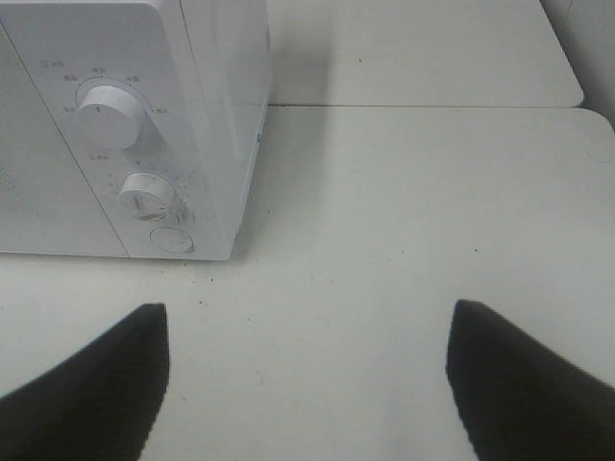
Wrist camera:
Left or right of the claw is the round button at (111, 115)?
left

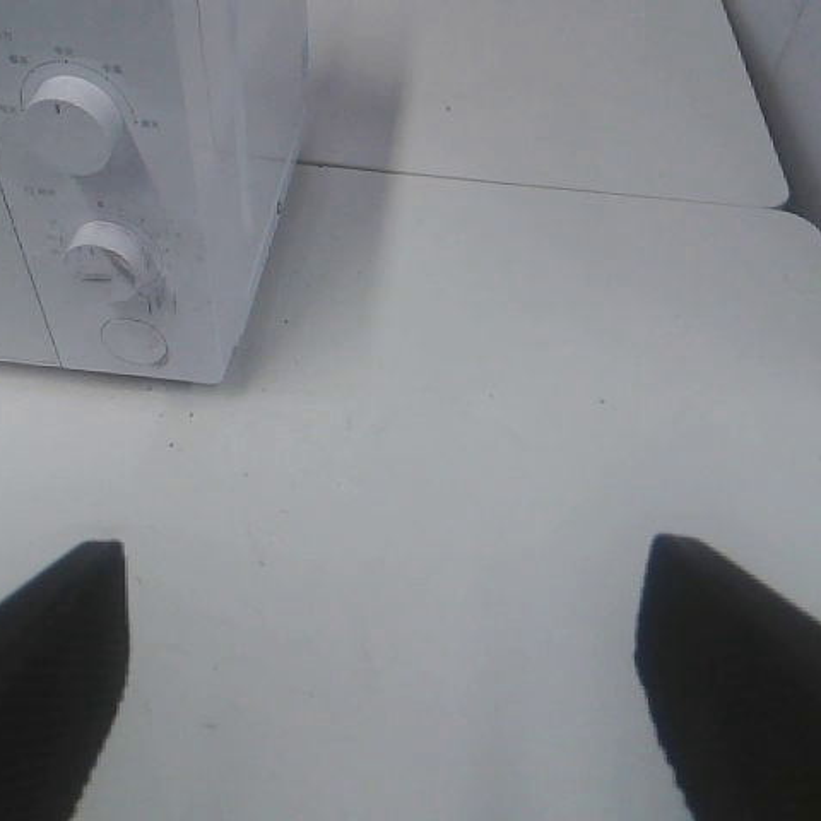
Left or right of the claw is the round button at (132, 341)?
left

